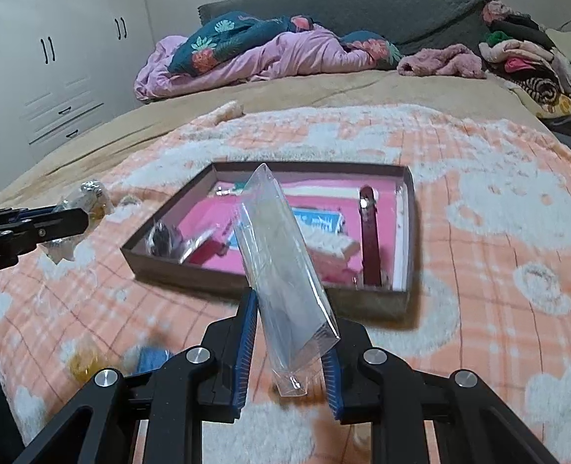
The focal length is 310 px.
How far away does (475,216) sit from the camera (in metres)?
0.324

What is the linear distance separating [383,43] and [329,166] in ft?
4.096

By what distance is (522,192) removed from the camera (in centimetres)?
34.9

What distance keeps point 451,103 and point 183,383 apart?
0.949 m

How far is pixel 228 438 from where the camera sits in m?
0.181

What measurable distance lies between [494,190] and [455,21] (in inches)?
68.09

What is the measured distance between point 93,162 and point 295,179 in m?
0.703

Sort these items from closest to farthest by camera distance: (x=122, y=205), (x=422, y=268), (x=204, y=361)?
(x=204, y=361), (x=422, y=268), (x=122, y=205)

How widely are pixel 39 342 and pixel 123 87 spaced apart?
269.6 cm

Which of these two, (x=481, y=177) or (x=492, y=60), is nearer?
(x=481, y=177)

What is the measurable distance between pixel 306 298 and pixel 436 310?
0.607ft

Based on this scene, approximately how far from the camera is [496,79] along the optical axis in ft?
3.545

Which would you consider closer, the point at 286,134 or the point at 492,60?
the point at 286,134

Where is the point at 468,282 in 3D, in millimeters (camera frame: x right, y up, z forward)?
(171, -48, 246)

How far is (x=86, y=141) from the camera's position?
1084 millimetres

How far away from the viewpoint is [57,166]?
0.864 m

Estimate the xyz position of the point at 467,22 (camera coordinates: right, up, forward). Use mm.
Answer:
(1129, 1281, 1290)

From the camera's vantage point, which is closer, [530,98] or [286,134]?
[286,134]

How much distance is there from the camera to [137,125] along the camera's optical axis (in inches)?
42.63

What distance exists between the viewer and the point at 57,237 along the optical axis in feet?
0.526

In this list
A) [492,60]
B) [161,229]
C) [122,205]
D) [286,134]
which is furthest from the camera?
[492,60]

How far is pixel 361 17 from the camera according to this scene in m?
1.560

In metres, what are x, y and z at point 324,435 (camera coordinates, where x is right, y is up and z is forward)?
(0.027, -0.140, 0.174)
